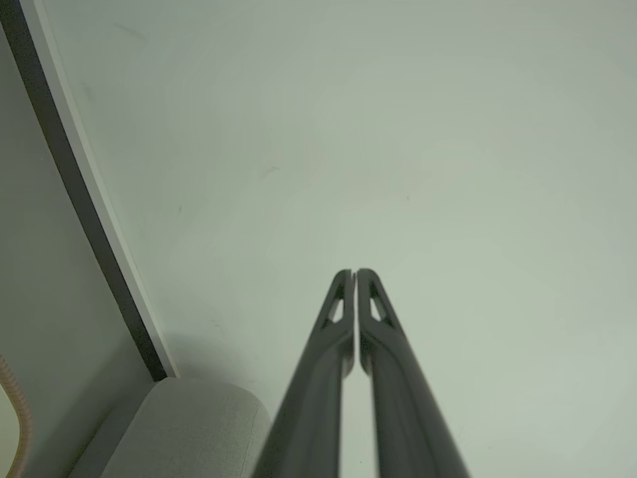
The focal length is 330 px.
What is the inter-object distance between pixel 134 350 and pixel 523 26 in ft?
3.28

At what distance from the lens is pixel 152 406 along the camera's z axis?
2.089 feet

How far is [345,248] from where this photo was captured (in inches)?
25.15

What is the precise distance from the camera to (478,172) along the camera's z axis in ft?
1.79

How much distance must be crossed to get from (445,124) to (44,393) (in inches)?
32.02

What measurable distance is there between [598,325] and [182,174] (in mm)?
938

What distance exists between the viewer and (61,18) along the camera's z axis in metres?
0.49

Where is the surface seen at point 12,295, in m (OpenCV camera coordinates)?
(-0.472, 0.087, 0.516)

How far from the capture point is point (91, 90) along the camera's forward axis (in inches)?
21.22

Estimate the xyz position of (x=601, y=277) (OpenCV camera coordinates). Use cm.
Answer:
(58.9, 7.9, 61.0)

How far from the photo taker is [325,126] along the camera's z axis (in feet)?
1.75

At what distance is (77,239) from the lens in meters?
0.64

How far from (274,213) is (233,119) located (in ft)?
0.56

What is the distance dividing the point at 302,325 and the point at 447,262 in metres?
0.35

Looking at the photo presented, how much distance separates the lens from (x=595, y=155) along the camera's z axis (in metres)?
0.51

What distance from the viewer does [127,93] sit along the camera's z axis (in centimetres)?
53.7

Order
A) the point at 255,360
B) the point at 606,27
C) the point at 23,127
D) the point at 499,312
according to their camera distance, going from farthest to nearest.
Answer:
the point at 255,360, the point at 499,312, the point at 23,127, the point at 606,27

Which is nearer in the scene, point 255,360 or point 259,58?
point 259,58

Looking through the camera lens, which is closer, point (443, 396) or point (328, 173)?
point (328, 173)

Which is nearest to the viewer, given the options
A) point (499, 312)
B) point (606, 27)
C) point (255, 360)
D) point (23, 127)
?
point (606, 27)

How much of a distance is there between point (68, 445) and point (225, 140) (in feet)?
2.07

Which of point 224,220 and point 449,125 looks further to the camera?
point 224,220

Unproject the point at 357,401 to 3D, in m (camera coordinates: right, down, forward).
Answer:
(0.096, 0.400, 0.771)
